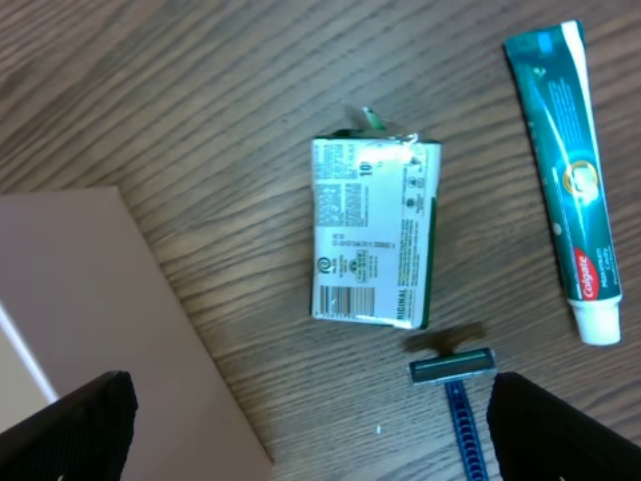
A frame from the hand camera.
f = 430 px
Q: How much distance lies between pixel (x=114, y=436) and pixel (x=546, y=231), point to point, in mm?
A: Roughly 205 mm.
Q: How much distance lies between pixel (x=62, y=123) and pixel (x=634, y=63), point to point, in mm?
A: Roughly 288 mm.
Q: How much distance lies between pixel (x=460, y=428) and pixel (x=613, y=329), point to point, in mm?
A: Roughly 88 mm.
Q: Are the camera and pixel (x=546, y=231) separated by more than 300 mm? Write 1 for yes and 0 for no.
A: 0
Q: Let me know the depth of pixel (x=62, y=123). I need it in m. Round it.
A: The depth is 0.23 m.
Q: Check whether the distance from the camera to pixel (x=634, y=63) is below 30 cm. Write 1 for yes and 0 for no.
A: 1
